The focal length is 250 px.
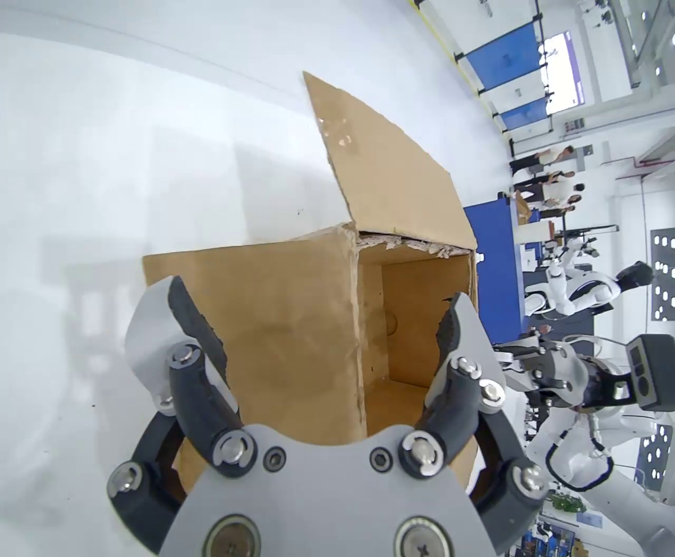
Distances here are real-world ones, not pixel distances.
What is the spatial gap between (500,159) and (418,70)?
12.830 ft

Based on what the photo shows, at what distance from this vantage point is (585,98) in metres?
4.424

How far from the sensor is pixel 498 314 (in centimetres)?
105.9

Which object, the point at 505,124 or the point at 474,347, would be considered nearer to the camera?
the point at 474,347

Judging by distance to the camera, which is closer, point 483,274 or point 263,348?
point 263,348

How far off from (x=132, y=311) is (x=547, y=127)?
7.930m

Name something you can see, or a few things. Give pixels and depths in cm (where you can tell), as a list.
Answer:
- bright rectangle (561, 70): 426.1 cm
- white perforated wall panel (662, 275)

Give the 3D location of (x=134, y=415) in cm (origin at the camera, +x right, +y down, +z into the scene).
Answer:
(-15.3, 10.2, 19.0)

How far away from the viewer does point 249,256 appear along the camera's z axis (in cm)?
15.4

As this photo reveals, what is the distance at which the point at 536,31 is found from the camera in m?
2.879

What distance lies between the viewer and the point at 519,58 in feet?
11.128

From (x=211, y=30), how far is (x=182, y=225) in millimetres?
1253

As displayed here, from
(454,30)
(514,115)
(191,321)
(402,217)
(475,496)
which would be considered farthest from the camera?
(514,115)

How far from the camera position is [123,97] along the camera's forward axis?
0.193m

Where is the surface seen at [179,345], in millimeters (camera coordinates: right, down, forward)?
(-48, 19, 79)

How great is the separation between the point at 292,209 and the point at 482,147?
5.274 metres

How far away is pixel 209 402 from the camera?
2.77 inches

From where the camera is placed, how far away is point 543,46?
10.346ft
